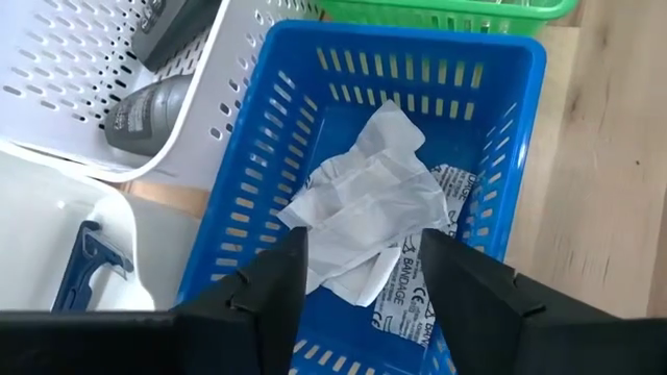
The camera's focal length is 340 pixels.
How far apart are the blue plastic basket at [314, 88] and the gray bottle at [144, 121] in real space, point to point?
9.3 cm

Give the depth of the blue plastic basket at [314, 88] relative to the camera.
17.8 cm

